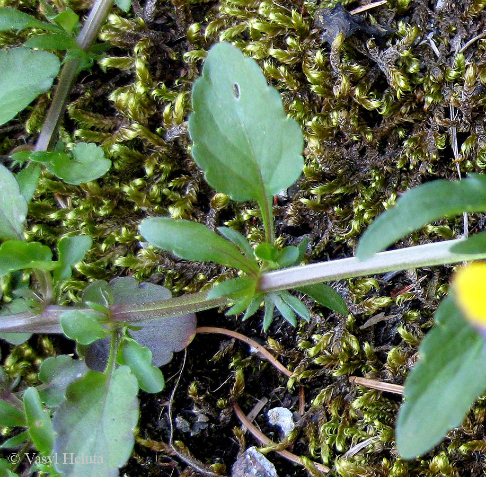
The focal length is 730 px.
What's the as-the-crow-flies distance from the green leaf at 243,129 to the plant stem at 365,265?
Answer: 1.1in
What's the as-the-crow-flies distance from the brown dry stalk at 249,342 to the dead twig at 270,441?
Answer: 0.7in
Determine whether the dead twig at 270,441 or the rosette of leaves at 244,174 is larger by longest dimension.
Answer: the rosette of leaves
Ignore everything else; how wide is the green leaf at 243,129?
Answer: 0.6in
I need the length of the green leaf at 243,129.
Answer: 0.9in
